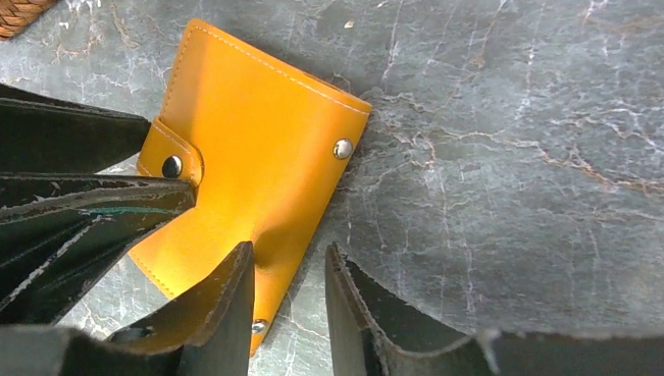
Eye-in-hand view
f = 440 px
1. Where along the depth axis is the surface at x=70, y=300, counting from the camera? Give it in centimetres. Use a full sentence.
The estimated depth of the surface at x=70, y=300 from the camera is 13.7 cm.
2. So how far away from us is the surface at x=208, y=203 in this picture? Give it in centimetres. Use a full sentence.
The distance from the camera to the surface at x=208, y=203 is 16.0 cm.
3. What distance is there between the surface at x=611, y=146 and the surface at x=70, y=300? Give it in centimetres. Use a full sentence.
The Euclidean distance from the surface at x=611, y=146 to the surface at x=70, y=300 measures 16.4 cm.
